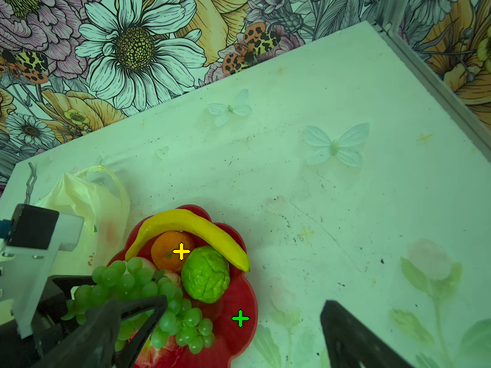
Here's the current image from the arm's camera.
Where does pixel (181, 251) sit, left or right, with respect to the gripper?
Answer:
For pixel (181, 251), it's left.
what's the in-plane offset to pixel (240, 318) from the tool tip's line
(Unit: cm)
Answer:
Roughly 2.7 cm right and 16.4 cm down.
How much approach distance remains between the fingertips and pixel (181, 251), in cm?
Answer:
I'd say 18.0 cm.
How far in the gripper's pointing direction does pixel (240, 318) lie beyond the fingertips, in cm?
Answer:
Around 10.8 cm to go.
